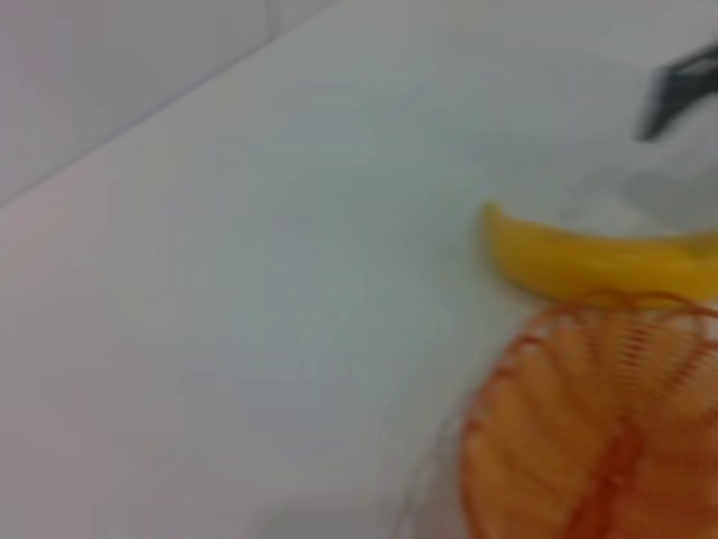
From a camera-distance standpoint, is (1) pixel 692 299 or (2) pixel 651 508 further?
(1) pixel 692 299

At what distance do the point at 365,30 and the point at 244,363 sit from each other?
45.5cm

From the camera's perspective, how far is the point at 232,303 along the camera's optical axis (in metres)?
0.41

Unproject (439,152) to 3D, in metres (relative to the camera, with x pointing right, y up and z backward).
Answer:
(0.069, 0.095, -0.536)

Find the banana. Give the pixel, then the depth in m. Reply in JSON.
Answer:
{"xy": [583, 264], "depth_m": 0.388}

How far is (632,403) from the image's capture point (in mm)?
335

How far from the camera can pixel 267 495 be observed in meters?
0.31

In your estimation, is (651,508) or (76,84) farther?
(76,84)

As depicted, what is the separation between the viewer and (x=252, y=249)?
1.463 feet

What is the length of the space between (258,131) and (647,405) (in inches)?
14.18

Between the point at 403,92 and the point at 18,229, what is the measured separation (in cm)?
33.4

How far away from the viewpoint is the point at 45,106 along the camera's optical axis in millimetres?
463

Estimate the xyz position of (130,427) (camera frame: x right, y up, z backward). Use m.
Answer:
(-0.110, -0.077, -0.343)

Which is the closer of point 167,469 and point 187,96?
point 167,469

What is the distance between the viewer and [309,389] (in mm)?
359

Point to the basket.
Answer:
[527,337]

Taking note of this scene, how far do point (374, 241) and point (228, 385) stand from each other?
0.475 feet

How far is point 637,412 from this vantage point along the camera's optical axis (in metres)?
0.33

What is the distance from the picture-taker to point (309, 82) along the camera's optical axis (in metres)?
0.62
